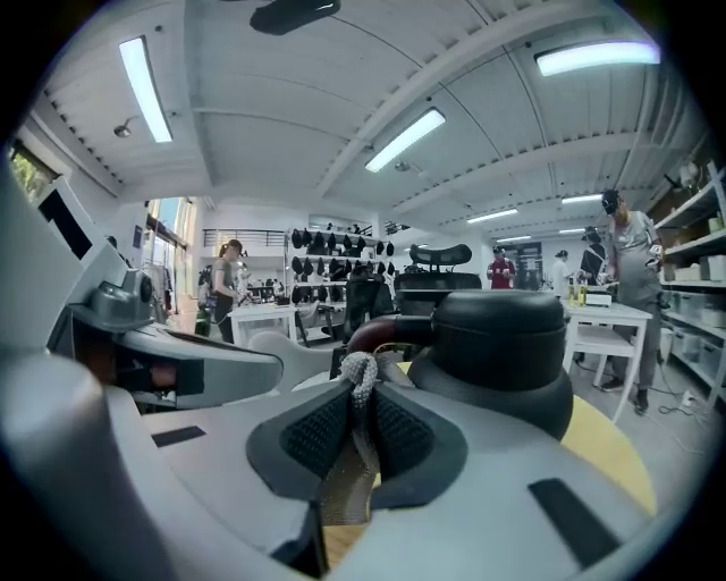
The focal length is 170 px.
**Question:** Please determine how far apart the point at (x=354, y=204) and the point at (x=318, y=287) are. (in feet) Number only.
**Answer:** 6.8

**Question:** Please determine how far apart the point at (x=318, y=266) and the point at (x=317, y=193) are. (in feet) Number only.
**Answer:** 5.4

**Question:** Please determine how far apart the point at (x=329, y=246) and the point at (x=331, y=165) are. (in feet) Number only.
**Answer:** 4.4

